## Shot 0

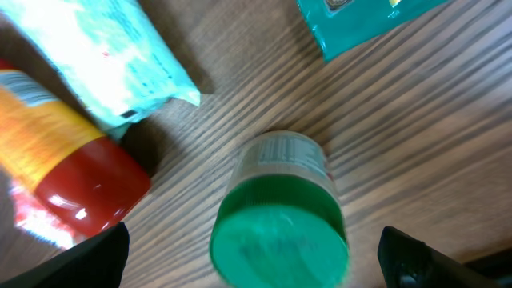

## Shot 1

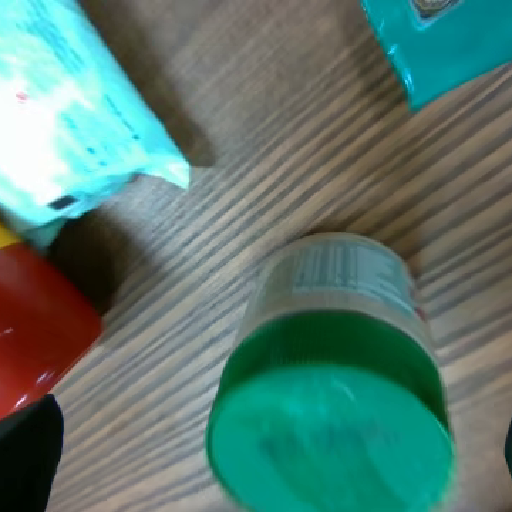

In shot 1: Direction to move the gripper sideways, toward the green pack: right.
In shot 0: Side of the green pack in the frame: right.
